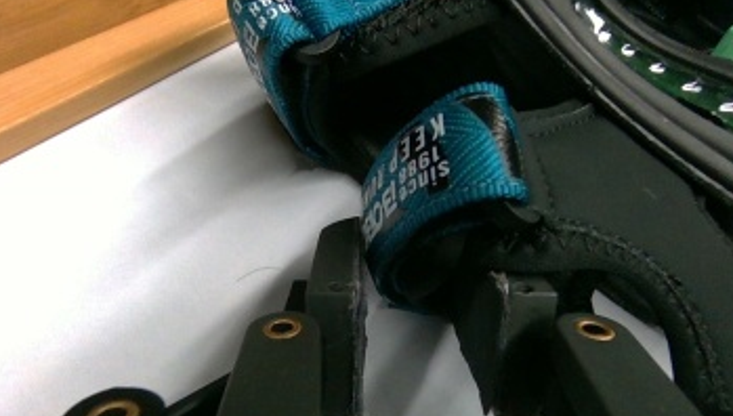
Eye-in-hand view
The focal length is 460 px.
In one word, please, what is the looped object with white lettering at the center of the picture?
Strap
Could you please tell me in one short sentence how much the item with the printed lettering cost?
Sorry, I can't tell its price from the photo.
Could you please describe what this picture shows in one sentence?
A close-up shows a black fabric item with looped blue-green bands and white lettering, resting on a white surface next to a wooden edge, with the dark gripper's fingers in the foreground.
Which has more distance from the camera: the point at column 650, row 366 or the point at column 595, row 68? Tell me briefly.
Farther: the point at column 595, row 68
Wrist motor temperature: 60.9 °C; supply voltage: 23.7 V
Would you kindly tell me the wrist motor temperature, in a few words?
It is 60.9 °C.
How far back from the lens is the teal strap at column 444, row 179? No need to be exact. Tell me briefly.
Somewhere near 63 millimeters.
